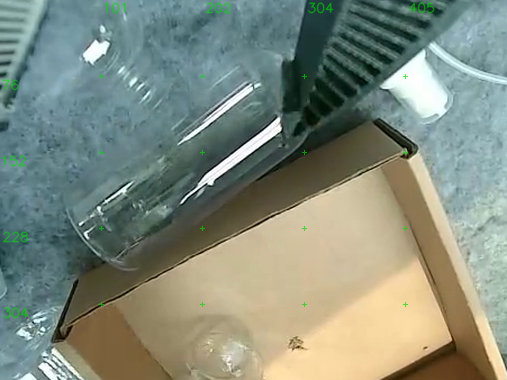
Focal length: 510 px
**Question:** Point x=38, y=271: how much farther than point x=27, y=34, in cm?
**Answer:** 13.3 cm

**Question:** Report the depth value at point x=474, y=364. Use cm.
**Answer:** 26.4 cm

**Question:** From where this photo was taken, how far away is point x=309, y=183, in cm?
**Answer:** 19.4 cm

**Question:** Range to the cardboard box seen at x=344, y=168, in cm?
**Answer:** 19.1 cm

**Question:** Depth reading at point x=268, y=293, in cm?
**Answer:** 24.6 cm

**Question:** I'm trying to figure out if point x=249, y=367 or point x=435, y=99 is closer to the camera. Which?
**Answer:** point x=435, y=99

